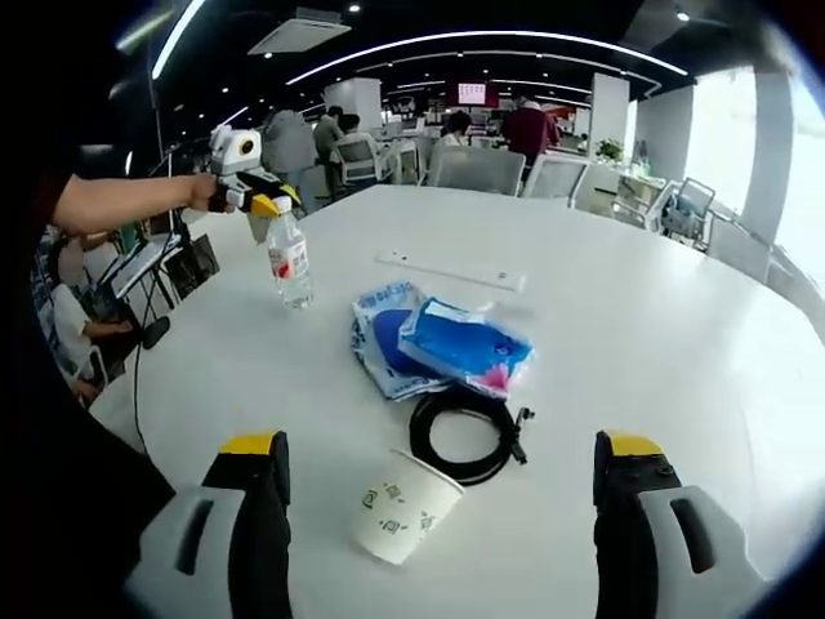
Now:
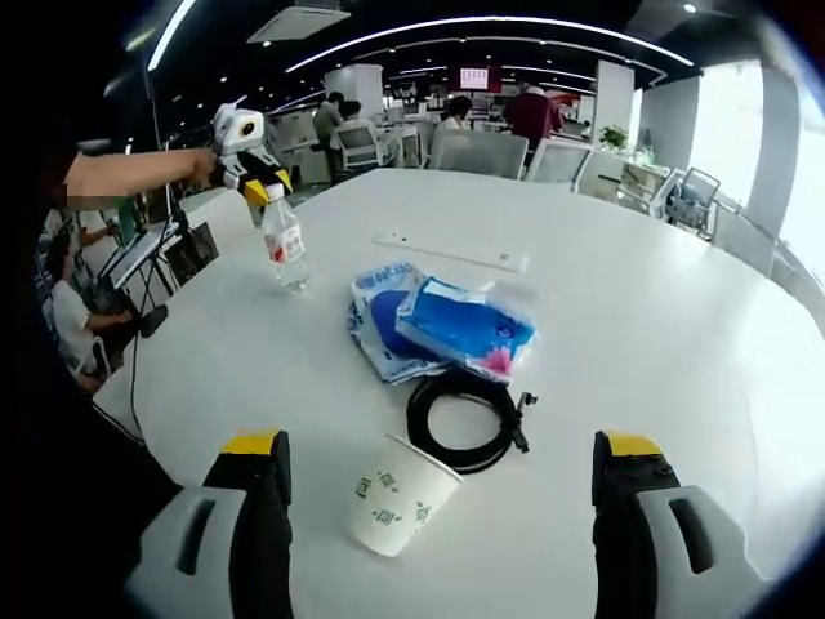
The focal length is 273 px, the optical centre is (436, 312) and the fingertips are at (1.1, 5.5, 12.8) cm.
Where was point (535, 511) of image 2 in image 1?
[534, 519]
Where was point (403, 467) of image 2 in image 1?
[407, 479]
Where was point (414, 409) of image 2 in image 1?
[416, 424]
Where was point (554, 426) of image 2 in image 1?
[552, 438]
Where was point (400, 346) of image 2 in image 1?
[403, 364]
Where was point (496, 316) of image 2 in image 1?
[495, 335]
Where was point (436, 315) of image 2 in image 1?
[437, 335]
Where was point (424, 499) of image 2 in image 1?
[428, 509]
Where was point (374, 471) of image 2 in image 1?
[380, 483]
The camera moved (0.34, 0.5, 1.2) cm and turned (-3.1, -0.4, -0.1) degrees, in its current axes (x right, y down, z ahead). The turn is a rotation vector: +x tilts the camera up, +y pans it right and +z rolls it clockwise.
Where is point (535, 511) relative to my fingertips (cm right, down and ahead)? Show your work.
Same point in image 1: (534, 519)
Lens distortion: too large to triangulate
Depth by eye: about 18.6 cm
Right of the camera: about 9.0 cm
Down from the camera: about 17.9 cm
From the fingertips = (right, down, depth) - fingertips = (9.0, 17.9, 18.6) - (1.1, 5.5, 12.8) = (7.9, 12.4, 5.8) cm
Would closing now pinch that exact spot? no
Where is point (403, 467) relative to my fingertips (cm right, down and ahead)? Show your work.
Same point in image 1: (407, 479)
Lens distortion: too large to triangulate
Depth by eye: about 16.4 cm
Right of the camera: about -2.2 cm
Down from the camera: about 10.5 cm
From the fingertips = (right, down, depth) - fingertips = (-2.2, 10.5, 16.4) - (1.1, 5.5, 12.8) = (-3.3, 5.0, 3.6) cm
Would closing now pinch that exact spot? no
